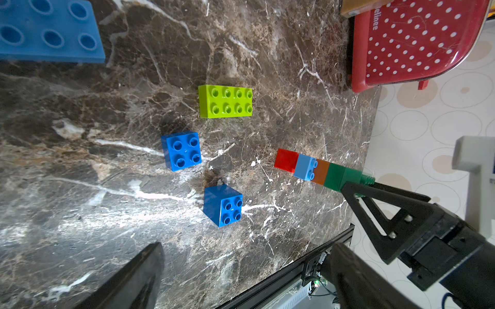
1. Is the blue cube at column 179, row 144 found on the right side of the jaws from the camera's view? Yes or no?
no
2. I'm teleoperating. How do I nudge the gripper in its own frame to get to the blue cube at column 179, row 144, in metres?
left 0.063 metres / up 0.021 metres / forward 0.090 metres
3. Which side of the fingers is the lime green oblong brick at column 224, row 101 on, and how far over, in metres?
left 0.023 metres
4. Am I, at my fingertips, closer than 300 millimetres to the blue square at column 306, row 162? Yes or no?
yes
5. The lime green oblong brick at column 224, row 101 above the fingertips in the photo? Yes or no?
yes
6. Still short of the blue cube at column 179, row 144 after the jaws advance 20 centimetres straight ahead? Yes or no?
no
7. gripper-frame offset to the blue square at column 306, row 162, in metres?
right 0.085 metres / down 0.029 metres / forward 0.146 metres
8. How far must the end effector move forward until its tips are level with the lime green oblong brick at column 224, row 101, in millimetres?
134 millimetres
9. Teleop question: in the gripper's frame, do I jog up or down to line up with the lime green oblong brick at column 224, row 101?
up
